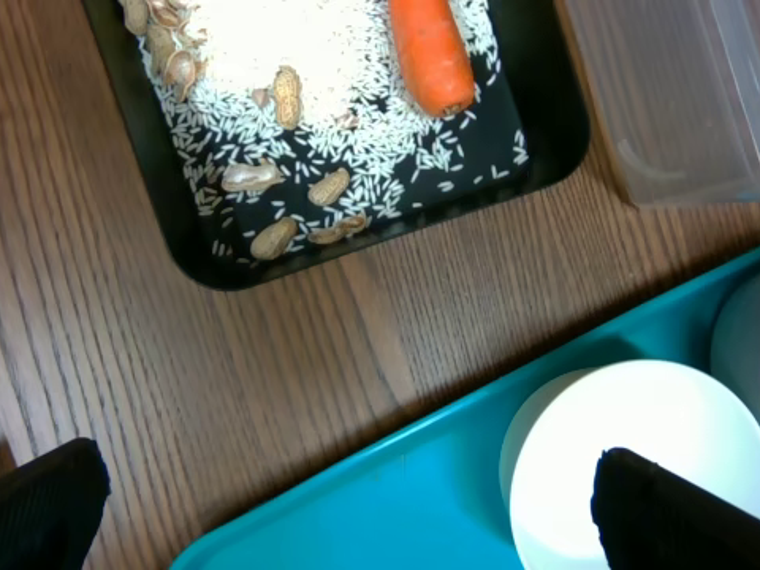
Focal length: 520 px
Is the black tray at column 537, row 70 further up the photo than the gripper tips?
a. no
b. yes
b.

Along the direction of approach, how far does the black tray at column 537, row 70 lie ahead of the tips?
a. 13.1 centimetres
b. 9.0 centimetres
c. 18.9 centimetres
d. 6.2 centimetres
c.

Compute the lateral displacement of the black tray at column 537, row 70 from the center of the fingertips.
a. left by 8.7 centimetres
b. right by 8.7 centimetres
b.

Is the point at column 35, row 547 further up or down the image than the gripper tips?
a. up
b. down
b.

